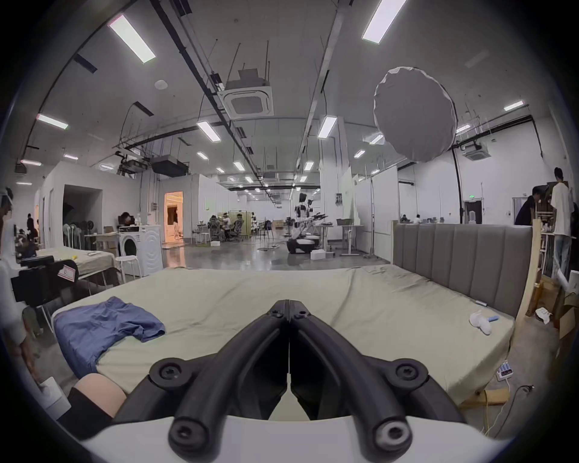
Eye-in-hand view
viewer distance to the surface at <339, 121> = 6.18m
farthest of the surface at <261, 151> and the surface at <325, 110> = the surface at <261, 151>
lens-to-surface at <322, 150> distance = 6.38m
